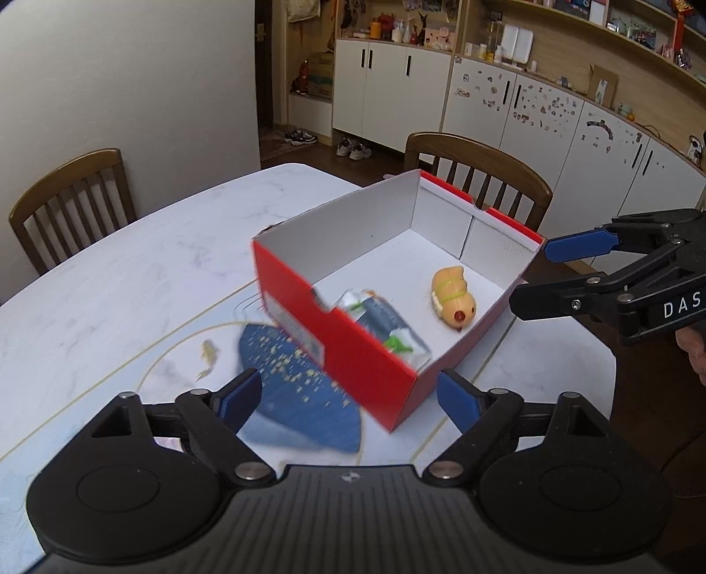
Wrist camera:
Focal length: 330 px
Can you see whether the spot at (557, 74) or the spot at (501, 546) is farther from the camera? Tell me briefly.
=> The spot at (557, 74).
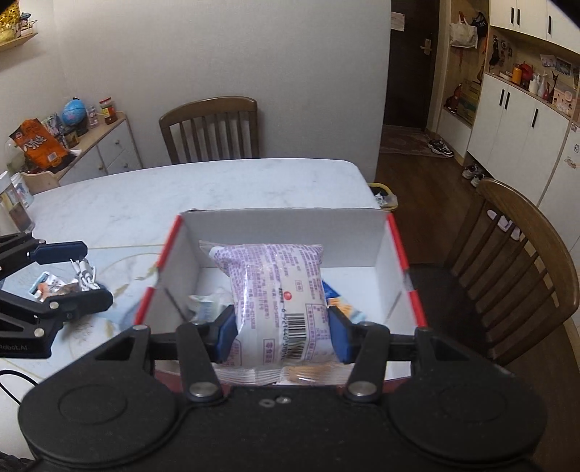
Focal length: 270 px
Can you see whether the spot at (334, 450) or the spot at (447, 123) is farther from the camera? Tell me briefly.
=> The spot at (447, 123).
